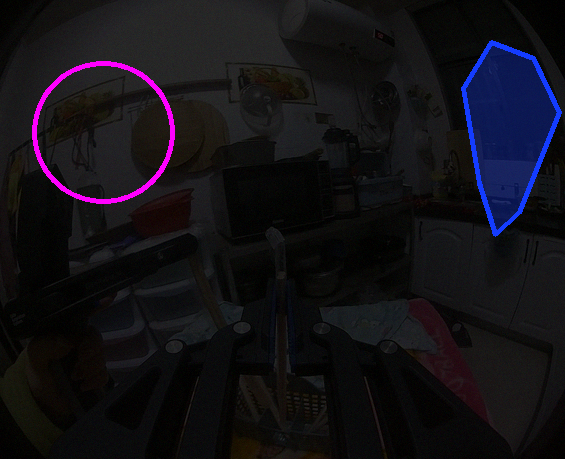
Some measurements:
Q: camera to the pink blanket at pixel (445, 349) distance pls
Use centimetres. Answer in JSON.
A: {"estimate_cm": 35.9}
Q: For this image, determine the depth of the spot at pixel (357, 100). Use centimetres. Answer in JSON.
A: {"estimate_cm": 131.8}
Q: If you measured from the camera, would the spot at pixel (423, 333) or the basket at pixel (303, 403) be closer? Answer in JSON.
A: {"estimate": "basket at pixel (303, 403)"}
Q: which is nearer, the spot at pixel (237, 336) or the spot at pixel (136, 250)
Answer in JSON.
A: {"estimate": "spot at pixel (237, 336)"}
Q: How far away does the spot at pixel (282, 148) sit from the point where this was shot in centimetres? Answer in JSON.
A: {"estimate_cm": 118.8}
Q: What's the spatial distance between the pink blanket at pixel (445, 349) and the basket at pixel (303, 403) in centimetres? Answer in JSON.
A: {"estimate_cm": 37.9}
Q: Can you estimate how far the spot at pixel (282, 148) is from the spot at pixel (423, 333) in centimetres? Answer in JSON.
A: {"estimate_cm": 112.5}
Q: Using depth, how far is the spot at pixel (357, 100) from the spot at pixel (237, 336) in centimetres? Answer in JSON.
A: {"estimate_cm": 171.1}
